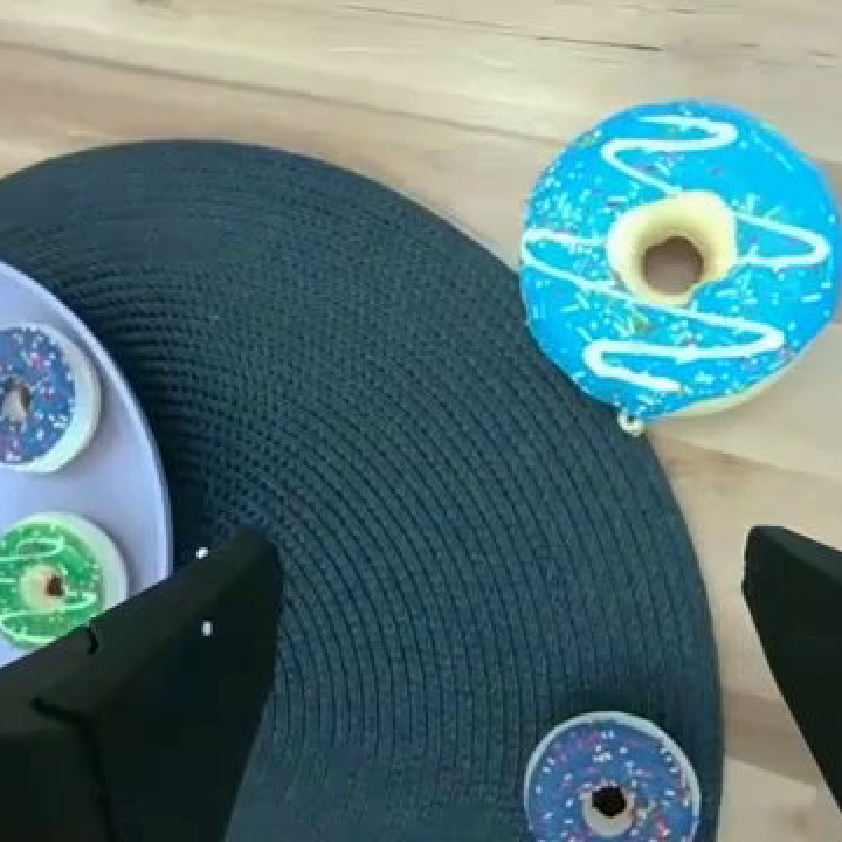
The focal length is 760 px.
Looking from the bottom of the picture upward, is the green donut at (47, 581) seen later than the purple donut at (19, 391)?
no

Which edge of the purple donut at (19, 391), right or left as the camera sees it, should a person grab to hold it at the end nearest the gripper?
right

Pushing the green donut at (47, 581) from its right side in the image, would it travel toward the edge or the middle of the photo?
the edge

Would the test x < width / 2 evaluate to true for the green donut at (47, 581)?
yes

